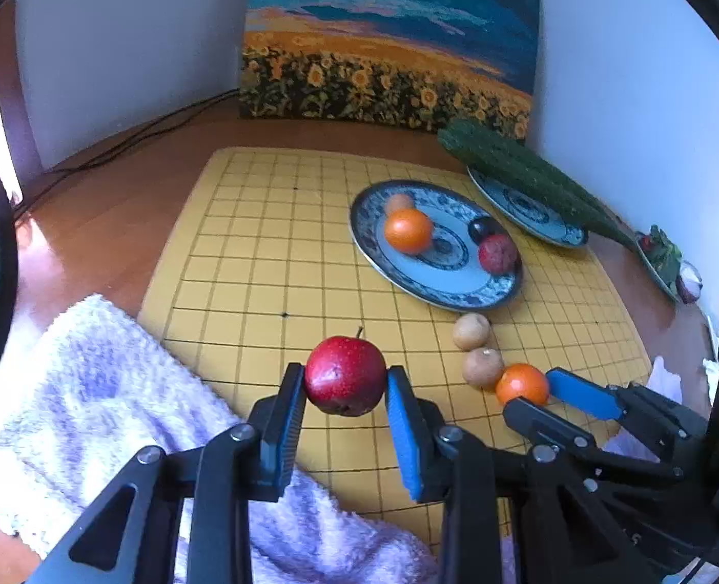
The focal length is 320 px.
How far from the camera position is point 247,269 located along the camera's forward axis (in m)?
0.198

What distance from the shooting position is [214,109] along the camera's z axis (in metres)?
0.371

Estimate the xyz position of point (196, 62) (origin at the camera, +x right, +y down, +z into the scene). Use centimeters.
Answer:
(-23.5, -34.2, 32.5)

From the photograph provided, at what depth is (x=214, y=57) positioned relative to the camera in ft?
1.107

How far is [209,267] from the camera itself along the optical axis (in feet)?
0.629

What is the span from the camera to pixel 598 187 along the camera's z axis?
0.478 m

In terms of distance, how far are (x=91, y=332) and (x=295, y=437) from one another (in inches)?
5.19

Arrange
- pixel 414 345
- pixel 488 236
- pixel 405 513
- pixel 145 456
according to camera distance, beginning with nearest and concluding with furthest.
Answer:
1. pixel 145 456
2. pixel 405 513
3. pixel 414 345
4. pixel 488 236

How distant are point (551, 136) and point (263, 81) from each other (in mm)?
546

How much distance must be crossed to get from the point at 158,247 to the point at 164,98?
1.038ft

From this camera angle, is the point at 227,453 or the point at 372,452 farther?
the point at 372,452

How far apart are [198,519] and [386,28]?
1.683 ft

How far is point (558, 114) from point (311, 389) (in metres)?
0.670

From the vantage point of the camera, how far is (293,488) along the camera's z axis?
115 mm

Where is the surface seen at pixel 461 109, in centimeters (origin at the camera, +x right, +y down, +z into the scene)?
(16.8, -29.2, 42.4)

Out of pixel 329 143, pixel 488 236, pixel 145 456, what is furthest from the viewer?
pixel 329 143

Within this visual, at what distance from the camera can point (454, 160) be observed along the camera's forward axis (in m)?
0.384

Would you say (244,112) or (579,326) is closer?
(579,326)

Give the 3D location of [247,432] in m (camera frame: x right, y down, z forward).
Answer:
(-0.030, 0.038, 0.076)

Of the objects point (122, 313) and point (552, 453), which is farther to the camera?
point (122, 313)

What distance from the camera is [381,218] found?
249 mm

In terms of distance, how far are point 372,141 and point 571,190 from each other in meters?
0.265

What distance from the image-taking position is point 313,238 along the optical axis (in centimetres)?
22.8
